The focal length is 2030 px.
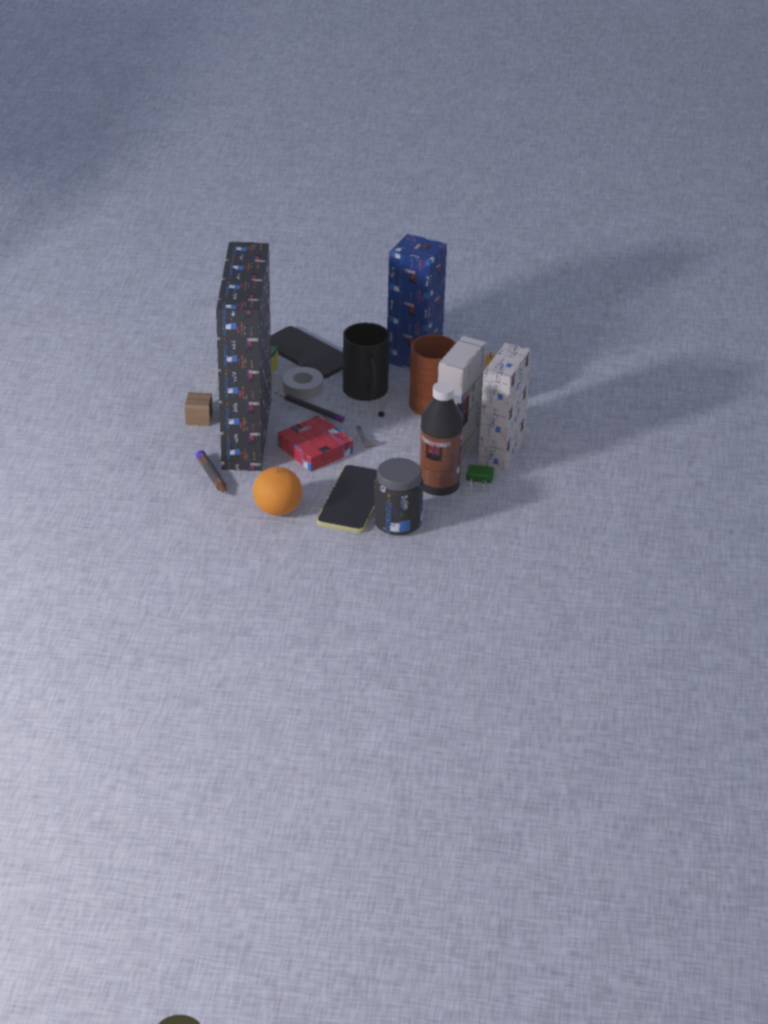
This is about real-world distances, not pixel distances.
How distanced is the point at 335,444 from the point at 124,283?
62.4 centimetres

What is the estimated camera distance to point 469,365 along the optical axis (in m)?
2.976

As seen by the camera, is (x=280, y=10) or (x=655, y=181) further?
(x=280, y=10)

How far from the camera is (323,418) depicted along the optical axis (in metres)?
3.105

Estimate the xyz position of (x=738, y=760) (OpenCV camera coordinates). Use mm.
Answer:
(447, 313, 2563)

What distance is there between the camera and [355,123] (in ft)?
12.999

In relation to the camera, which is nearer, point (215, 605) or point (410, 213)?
point (215, 605)

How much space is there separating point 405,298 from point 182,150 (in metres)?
0.860

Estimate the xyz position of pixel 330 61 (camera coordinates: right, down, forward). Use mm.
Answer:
(-110, -928, 4186)

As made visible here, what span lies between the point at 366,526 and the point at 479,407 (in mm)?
286

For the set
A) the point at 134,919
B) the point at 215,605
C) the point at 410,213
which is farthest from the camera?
the point at 410,213

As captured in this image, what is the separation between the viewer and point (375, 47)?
4245 millimetres

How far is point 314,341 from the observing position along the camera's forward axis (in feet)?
10.867

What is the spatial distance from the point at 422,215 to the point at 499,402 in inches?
31.20

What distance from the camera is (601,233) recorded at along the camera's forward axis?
3634mm

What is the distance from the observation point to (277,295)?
3441 mm

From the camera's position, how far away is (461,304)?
135.03 inches
